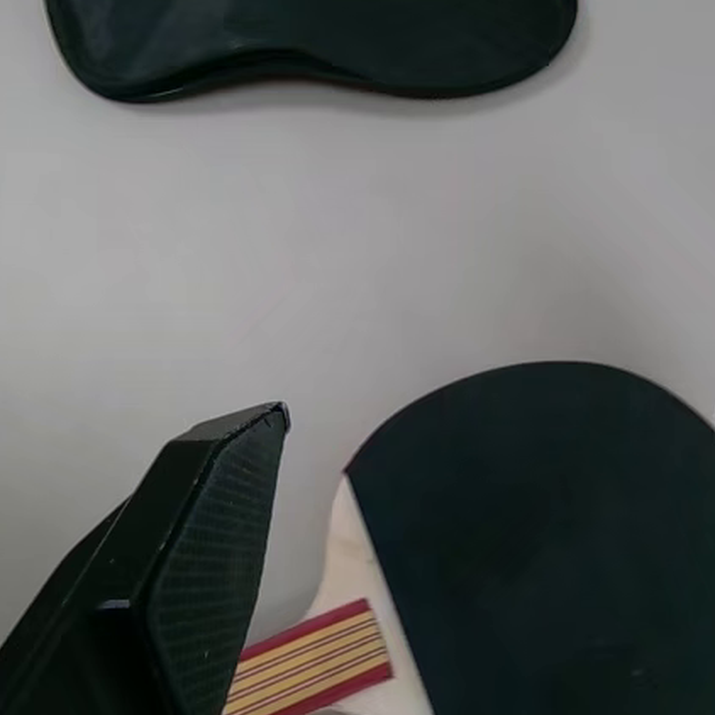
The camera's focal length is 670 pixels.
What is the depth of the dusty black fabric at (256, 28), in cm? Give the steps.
Actual size ≈ 25.3 cm
Endpoints: (53, 28), (570, 28)
Size in the image = 570 - 53 = 517 px
Distance = focal length · actual size / size in the image = 670 · 25.3 / 517 = 32.8 cm
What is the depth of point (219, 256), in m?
0.275
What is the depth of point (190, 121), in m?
0.302
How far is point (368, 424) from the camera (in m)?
0.255
